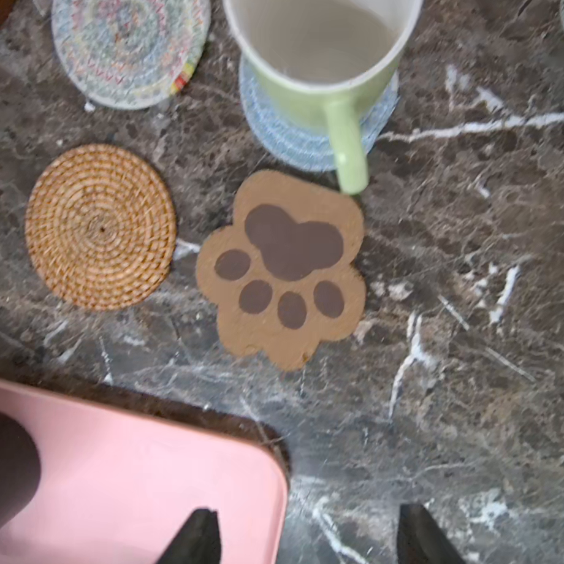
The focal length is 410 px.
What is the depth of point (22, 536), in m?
0.310
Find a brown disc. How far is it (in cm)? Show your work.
Position in the image: (99, 227)
Edges: (26, 227), (175, 227)
Size in the image = 175 − 26 = 149 px
True size ≈ 10.5 cm
Distance = focal length × true size ÷ size in the image = 410 × 10.5 ÷ 149 = 28.9 cm
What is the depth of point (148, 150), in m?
0.285
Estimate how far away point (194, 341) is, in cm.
29.4
